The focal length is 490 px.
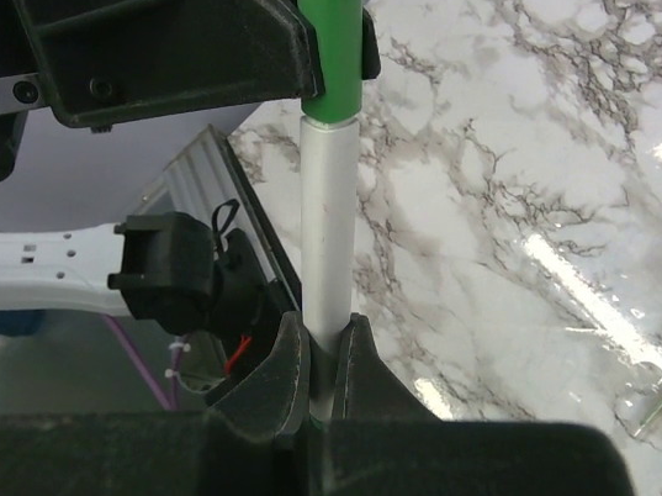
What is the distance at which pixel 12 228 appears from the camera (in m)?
0.656

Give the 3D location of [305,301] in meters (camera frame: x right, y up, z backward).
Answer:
(-0.006, -0.014, -0.123)

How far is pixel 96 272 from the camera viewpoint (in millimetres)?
370

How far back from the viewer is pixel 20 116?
0.771 ft

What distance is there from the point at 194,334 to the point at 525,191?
0.369 meters

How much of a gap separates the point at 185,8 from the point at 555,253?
32.3 cm

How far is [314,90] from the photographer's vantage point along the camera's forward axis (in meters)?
0.093

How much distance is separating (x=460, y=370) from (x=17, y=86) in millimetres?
319

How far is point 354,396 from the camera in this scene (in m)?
0.084

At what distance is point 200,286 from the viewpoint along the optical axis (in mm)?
389

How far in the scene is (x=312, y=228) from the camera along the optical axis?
0.110 m

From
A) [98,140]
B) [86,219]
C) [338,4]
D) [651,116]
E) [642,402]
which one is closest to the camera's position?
[338,4]

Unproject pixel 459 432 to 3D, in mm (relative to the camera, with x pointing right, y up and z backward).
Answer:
(9, -13, -34)

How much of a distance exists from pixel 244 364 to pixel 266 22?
0.415m

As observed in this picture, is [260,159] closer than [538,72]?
No

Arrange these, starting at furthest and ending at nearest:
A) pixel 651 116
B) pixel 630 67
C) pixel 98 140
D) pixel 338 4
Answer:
pixel 98 140
pixel 630 67
pixel 651 116
pixel 338 4

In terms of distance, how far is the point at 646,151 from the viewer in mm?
345

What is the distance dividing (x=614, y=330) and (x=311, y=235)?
285 millimetres

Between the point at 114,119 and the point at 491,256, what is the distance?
31.5cm

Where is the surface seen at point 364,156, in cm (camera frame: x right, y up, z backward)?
(3.4, 9.3, -49.6)

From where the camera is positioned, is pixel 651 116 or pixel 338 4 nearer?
pixel 338 4

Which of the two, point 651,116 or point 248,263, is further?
point 248,263

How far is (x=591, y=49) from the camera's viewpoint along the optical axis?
0.401 m
